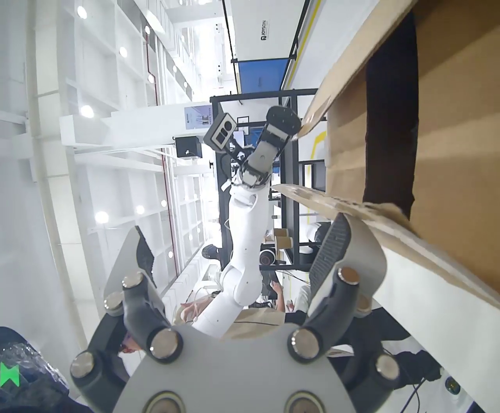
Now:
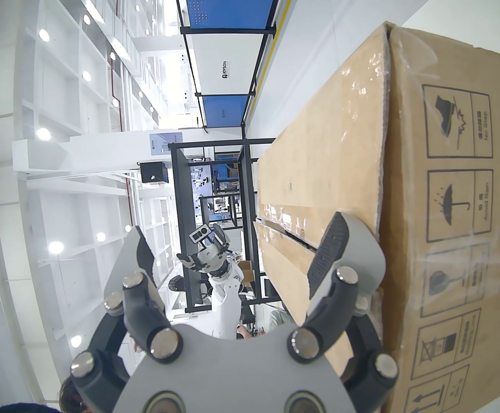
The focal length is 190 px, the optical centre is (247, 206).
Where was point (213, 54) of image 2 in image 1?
[251, 14]
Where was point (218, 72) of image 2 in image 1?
[256, 33]
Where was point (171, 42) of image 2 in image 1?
[204, 11]
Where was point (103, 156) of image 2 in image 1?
[142, 131]
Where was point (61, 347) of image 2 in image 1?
hidden
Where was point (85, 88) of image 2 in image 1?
[122, 64]
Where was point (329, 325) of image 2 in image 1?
on the gripper
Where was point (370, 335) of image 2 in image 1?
on the gripper
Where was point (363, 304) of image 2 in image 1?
on the gripper
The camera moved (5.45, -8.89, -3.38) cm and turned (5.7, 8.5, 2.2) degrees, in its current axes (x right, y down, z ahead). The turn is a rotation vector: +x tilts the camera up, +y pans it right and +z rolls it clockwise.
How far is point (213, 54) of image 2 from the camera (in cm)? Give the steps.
In image 1: (251, 14)
Lens distortion: too large to triangulate
Depth by eye ≈ 208.1 cm
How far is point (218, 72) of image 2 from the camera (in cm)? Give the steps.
In image 1: (256, 33)
Lens distortion: too large to triangulate
Depth by eye ≈ 234.8 cm
